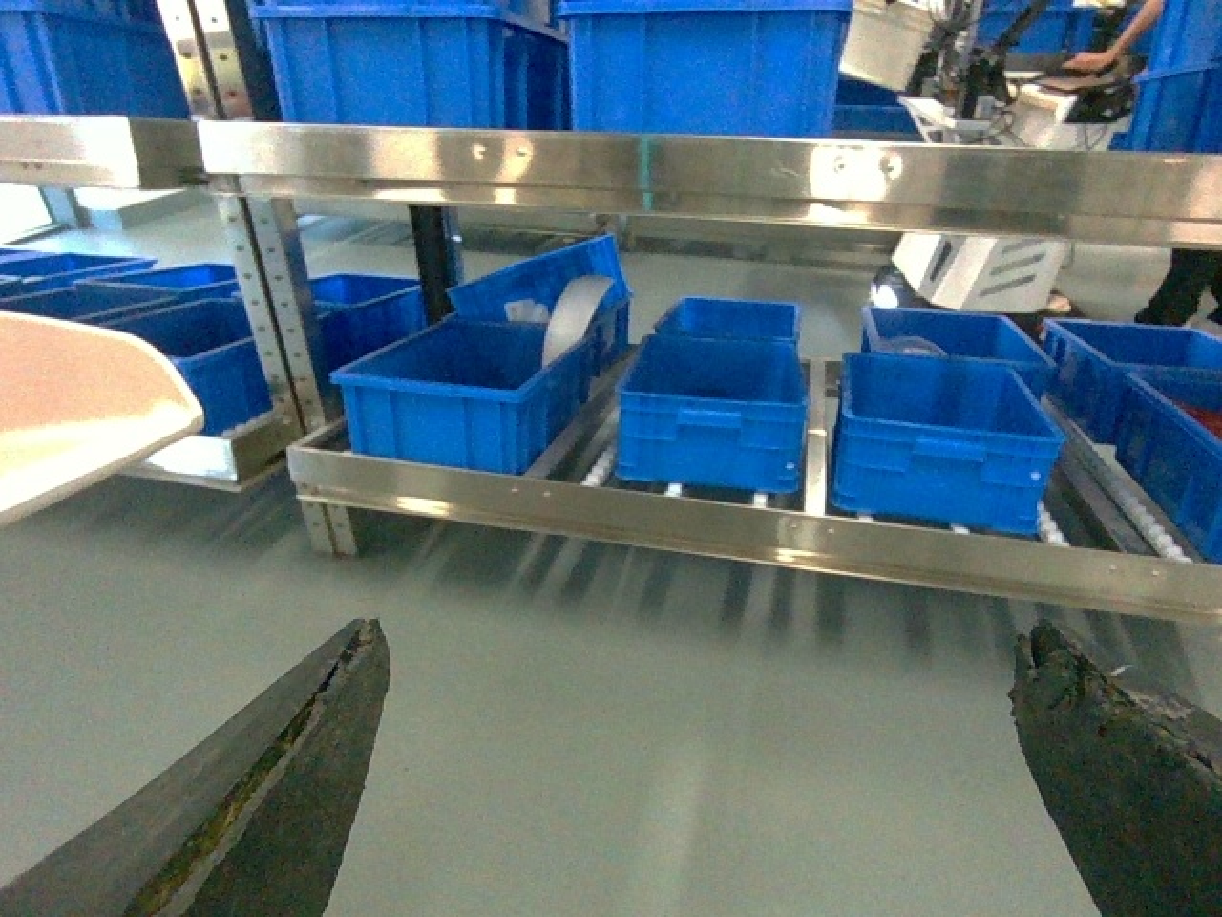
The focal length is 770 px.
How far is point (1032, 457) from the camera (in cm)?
111.1
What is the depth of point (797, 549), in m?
1.19
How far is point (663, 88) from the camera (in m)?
0.96
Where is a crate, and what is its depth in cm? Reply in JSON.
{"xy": [944, 440], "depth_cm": 112.7}
